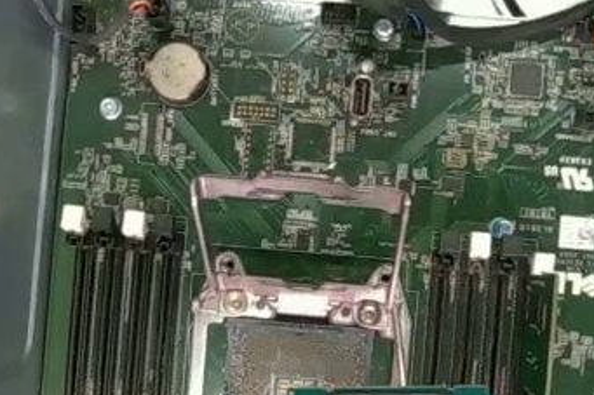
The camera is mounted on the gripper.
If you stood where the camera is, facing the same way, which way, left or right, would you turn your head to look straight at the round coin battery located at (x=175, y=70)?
Left
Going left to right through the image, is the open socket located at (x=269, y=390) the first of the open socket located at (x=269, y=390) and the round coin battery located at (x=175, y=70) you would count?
No
